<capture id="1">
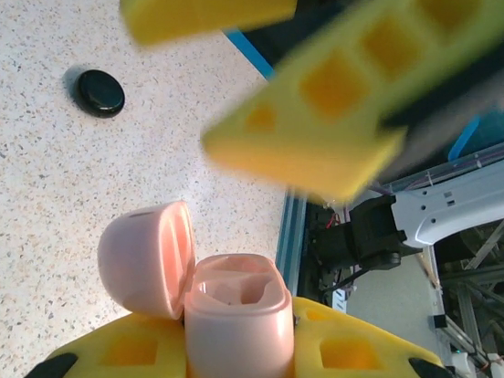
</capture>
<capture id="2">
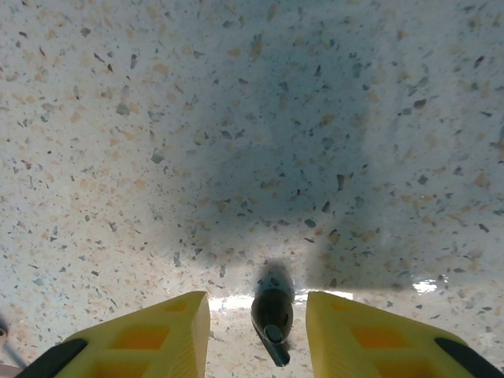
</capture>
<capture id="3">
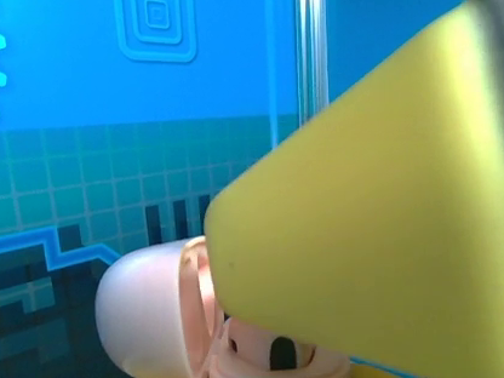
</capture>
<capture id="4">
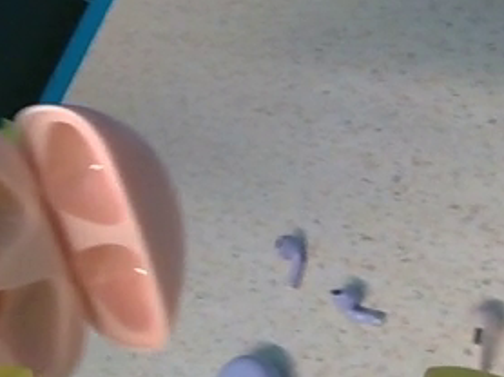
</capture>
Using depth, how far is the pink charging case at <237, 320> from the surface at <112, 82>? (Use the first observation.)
around 34.3 centimetres
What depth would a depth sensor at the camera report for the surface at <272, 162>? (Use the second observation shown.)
around 8.9 centimetres
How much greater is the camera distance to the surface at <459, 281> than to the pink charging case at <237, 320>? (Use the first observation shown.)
around 327.3 centimetres
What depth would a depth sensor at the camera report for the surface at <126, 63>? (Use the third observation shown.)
around 58.4 centimetres
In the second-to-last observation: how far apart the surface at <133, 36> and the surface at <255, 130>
around 23.1 centimetres
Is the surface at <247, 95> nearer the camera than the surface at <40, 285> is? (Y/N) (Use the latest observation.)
N
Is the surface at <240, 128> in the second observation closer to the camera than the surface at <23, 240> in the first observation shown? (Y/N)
Y
